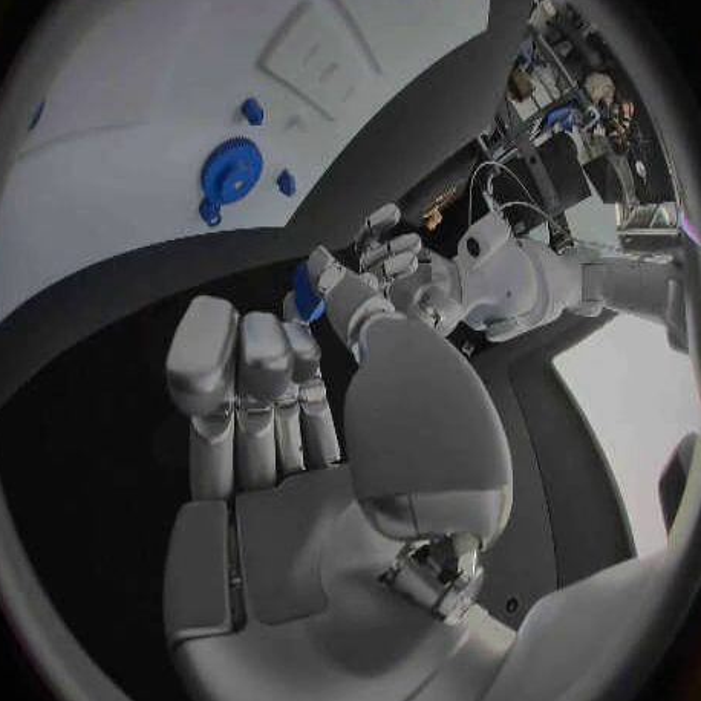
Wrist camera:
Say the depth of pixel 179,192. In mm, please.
120
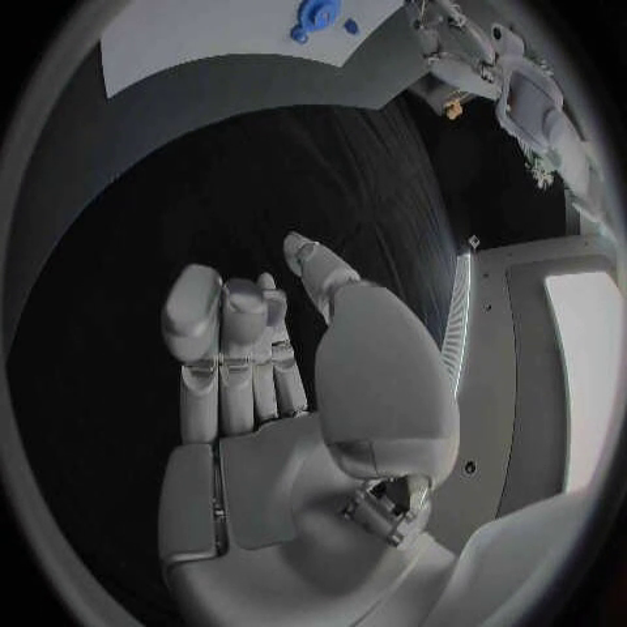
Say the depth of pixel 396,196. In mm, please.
1088
